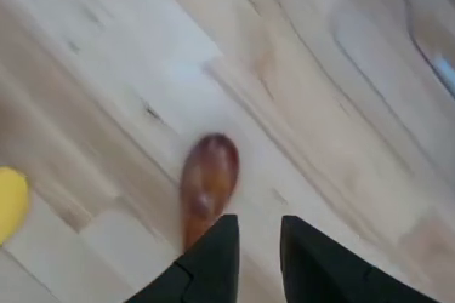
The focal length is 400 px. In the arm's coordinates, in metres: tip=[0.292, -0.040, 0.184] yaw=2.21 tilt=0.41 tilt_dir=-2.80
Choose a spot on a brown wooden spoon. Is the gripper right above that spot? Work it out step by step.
Brown wooden spoon: at (211, 169)
Going straight down, the gripper lands at: (207, 197)
Error right in the image ~ 0.003 m
Error up in the image ~ 0.020 m
Image right, in the arm's axes = (cos(yaw), sin(yaw)) = (cos(2.21), sin(2.21)) = (-0.597, 0.803)
Image up, in the arm's axes = (-sin(yaw), cos(yaw)) = (-0.803, -0.597)
Move = error right * image right + error up * image up = 0.003 * (-0.597, 0.803) + 0.020 * (-0.803, -0.597) = (-0.018, -0.010) m
Target = tip + move = (0.292, -0.040) + (-0.018, -0.010) = (0.274, -0.050) m
Length of the move = sqrt((-0.018)**2 + (-0.010)**2) = 0.021 m
Lined up (within 0.02 m)? 0.021 >= 0.02, so no
